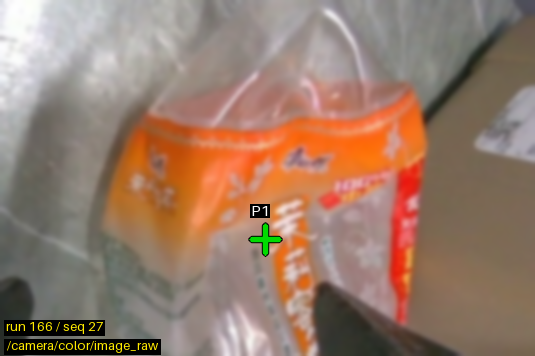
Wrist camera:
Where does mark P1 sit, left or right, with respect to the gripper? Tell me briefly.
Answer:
Easy: right.
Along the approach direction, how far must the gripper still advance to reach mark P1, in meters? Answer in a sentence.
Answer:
Mark P1 is 0.023 metres ahead.
